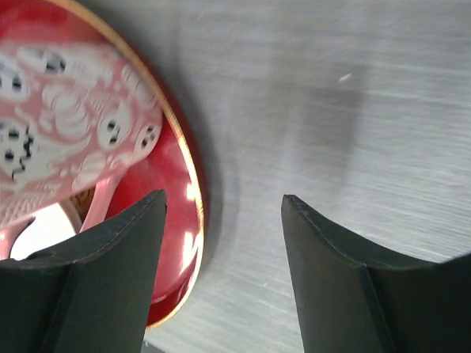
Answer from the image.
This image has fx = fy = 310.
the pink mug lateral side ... left
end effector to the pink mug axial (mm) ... 26
